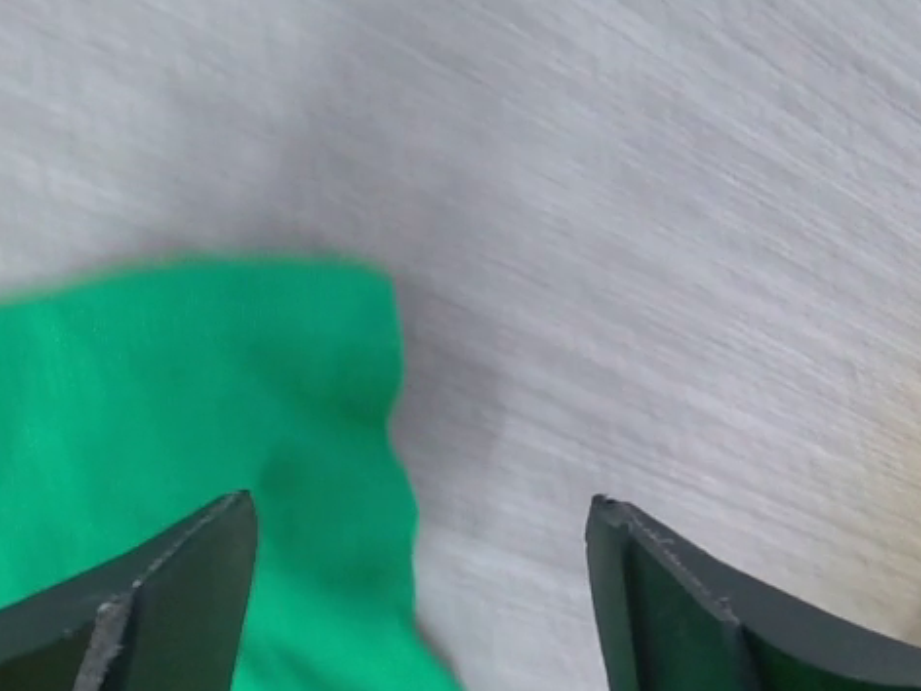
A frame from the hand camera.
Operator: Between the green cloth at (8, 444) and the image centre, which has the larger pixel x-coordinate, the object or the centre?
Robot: The centre.
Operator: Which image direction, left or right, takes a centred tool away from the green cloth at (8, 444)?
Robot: Right.
